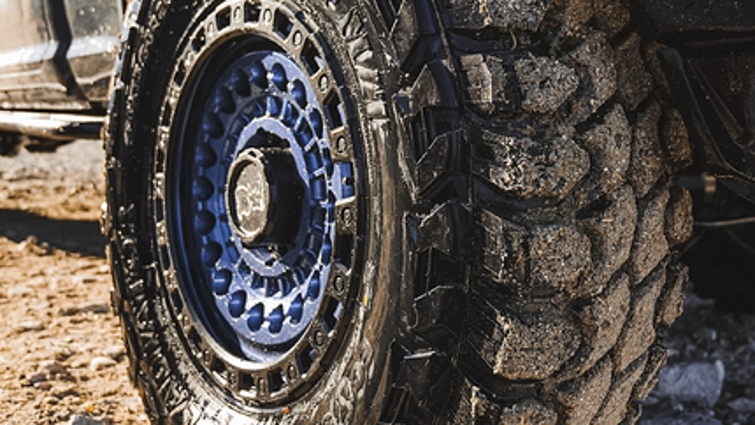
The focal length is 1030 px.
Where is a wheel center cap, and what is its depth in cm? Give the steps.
Pixel: (264, 195)
Edge pixels: (260, 150), (267, 241)
Size in the image = sqrt((267 - 260)**2 + (241 - 150)**2) = 91 px
Real size ~ 10.0 cm
Distance from the camera = focal length * real size / size in the image = 1030 * 10.0 / 91 = 113.2 cm
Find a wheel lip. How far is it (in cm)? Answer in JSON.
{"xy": [343, 150], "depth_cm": 100.5}
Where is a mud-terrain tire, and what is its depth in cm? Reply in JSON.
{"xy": [385, 201], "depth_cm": 94.7}
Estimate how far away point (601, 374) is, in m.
0.922
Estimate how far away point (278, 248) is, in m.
1.140
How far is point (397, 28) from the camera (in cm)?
92.6
